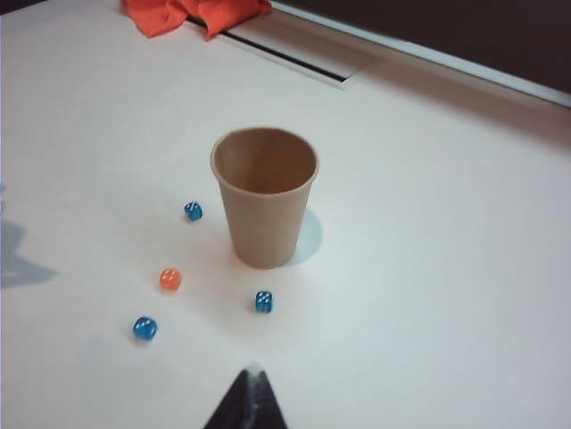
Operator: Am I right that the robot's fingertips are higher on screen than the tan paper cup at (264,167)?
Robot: no
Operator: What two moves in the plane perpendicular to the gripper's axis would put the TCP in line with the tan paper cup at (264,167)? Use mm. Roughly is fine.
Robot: 16 mm left, 53 mm down
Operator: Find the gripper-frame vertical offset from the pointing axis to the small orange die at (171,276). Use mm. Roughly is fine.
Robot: 115 mm down
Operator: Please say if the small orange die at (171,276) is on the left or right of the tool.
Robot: left
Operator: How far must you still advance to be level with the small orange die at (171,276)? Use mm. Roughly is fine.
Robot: 168 mm
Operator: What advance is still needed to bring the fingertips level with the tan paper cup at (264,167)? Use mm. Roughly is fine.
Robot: 226 mm
